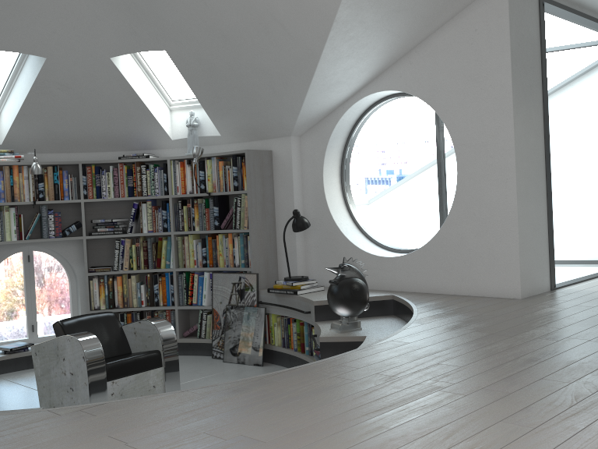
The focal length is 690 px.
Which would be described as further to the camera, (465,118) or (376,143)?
(376,143)

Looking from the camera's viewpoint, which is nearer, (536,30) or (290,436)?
(290,436)

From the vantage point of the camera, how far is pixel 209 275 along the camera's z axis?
704cm

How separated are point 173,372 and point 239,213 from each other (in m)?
1.96

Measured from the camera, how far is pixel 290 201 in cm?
677

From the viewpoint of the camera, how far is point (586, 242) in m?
27.5

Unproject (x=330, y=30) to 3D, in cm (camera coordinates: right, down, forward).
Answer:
(23, -143, 507)

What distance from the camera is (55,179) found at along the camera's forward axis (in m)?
7.00

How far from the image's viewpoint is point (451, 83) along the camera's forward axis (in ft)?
18.4

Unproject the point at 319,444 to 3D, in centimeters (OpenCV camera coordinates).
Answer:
(7, 74, 231)

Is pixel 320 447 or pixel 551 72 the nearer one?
pixel 320 447

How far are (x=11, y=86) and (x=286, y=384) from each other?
4.93 m

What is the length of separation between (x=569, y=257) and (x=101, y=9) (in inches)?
1002

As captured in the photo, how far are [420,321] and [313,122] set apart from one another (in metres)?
2.70

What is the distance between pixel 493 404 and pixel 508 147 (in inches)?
120

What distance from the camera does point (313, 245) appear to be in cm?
677

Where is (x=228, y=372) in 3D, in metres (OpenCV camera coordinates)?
(-0.64, 1.35, 6.29)

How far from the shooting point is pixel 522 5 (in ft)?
17.7

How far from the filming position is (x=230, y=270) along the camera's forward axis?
688 centimetres

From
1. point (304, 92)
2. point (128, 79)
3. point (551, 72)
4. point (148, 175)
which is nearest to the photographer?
point (304, 92)

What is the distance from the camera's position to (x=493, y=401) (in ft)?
8.88

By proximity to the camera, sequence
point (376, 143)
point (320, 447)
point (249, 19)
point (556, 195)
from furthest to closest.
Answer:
point (376, 143), point (556, 195), point (249, 19), point (320, 447)

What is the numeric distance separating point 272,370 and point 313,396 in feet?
11.4
